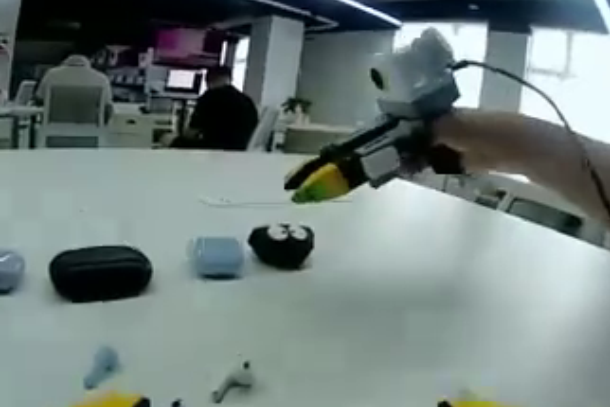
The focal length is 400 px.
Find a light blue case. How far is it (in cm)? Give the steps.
Position in the image: (216, 256)
Edge pixels: (190, 258), (245, 258)
Size in pixels = 245 - 190 = 55 px
Actual size ≈ 5.2 cm
Distance = focal length · actual size / size in pixels = 400 · 5.2 / 55 = 37.8 cm
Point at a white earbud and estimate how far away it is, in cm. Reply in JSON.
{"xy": [233, 383], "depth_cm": 22.6}
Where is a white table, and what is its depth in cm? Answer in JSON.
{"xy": [436, 301], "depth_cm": 38.2}
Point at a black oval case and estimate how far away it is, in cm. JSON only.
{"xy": [99, 275], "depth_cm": 29.3}
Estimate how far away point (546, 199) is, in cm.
205.6
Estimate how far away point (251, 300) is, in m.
0.342
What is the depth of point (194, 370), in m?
0.236
